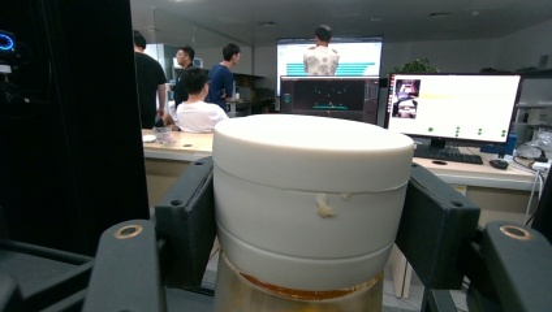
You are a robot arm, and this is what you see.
What's the distance from my viewpoint to the surface at (470, 122)?
Answer: 1543 mm
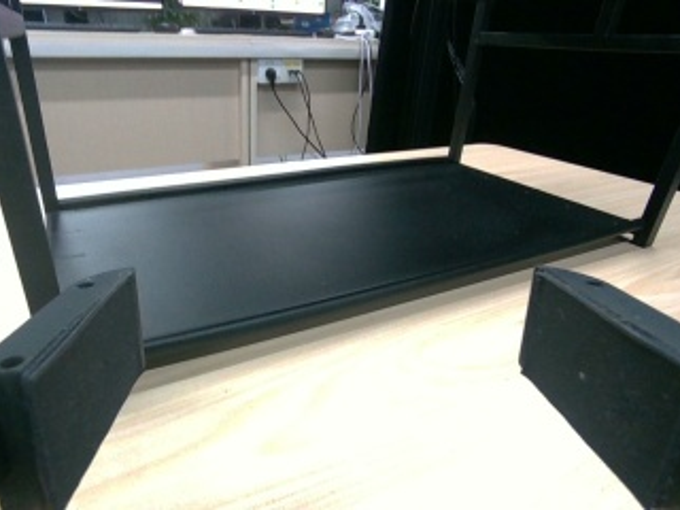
What's the distance from my viewpoint to the surface at (1, 468)?
Answer: 57 mm
